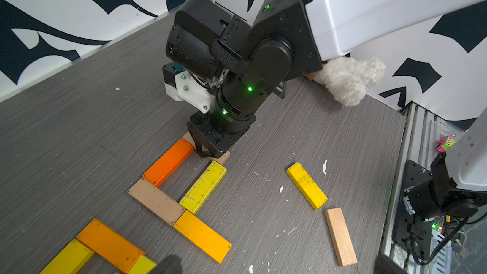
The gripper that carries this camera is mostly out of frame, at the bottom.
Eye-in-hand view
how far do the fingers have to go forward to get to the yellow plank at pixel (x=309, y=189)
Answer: 0.252 m
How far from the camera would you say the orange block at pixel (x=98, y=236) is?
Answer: 0.280 m
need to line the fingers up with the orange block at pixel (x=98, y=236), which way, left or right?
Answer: left
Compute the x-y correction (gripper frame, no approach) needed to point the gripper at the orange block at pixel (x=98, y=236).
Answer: left: 0.246 m; down: 0.135 m
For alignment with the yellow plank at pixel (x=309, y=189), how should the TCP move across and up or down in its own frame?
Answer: right: 0.073 m; down: 0.141 m
